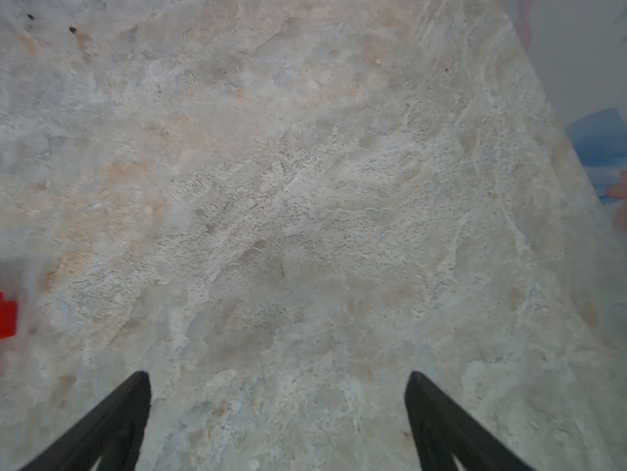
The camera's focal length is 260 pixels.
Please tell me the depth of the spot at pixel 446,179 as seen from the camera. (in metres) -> ~0.208 metres
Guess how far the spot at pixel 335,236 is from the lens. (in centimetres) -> ~18.2 centimetres
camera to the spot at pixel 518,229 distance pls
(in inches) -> ~8.1 inches
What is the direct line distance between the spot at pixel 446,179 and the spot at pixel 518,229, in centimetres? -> ~5.8 centimetres
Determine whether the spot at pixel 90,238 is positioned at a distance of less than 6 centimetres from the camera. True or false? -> false
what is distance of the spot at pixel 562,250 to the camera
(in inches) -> ~8.1 inches
